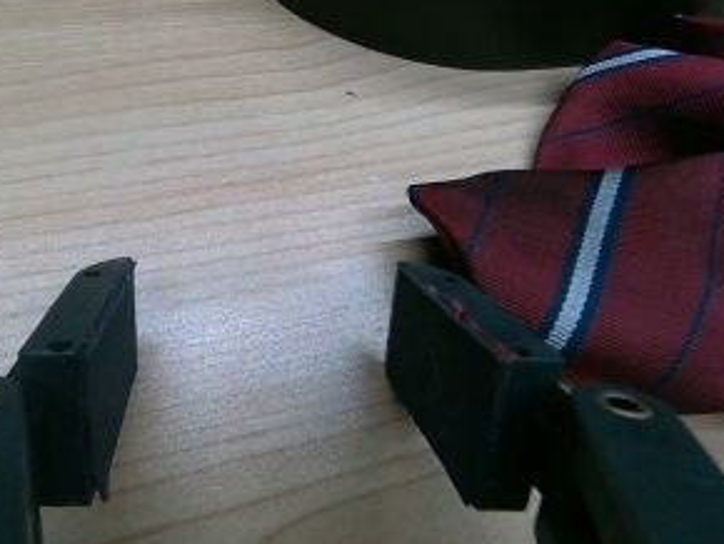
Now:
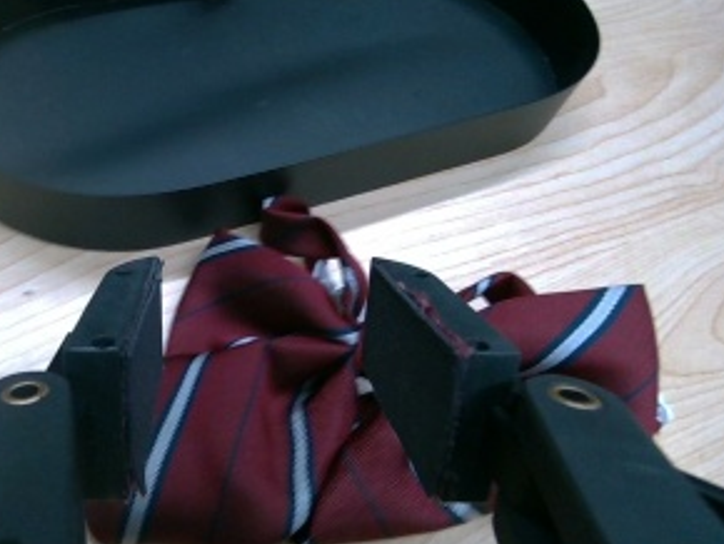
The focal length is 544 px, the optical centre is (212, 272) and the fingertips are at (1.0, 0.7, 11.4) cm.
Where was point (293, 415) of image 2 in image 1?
out of view
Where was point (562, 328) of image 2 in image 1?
out of view
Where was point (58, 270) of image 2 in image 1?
[384, 77]
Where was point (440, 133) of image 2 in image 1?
out of view
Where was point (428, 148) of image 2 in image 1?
out of view
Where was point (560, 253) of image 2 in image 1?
out of view
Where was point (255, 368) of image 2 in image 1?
[711, 179]
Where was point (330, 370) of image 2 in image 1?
out of view
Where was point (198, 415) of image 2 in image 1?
[631, 234]
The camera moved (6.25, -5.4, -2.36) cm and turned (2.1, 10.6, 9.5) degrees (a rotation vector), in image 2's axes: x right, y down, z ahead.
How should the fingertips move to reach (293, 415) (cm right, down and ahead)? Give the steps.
Same point in image 1: out of view, so can't triangulate
Depth ≈ 14.6 cm
Right of the camera = (x - centre x) × depth / focal length = (293 - 212) × 14.6 / 544 = 2.2 cm
Down from the camera = (y - centre y) × depth / focal length = (415 - 272) × 14.6 / 544 = 3.8 cm
From the fingertips = (right, down, depth) - fingertips = (2.2, 3.8, 14.6) - (1.0, 0.7, 11.4) = (1.2, 3.1, 3.2) cm
Would closing now pinch that exact spot? no
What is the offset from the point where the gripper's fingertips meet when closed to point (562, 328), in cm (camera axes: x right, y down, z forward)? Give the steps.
Same point in image 1: out of view, so can't triangulate
Depth ≈ 12.8 cm
Right of the camera = (x - centre x) × depth / focal length = (562 - 212) × 12.8 / 544 = 8.2 cm
Down from the camera = (y - centre y) × depth / focal length = (328 - 272) × 12.8 / 544 = 1.3 cm
From the fingertips = (right, down, depth) - fingertips = (8.2, 1.3, 12.8) - (1.0, 0.7, 11.4) = (7.2, 0.6, 1.4) cm
Would closing now pinch that exact spot? no
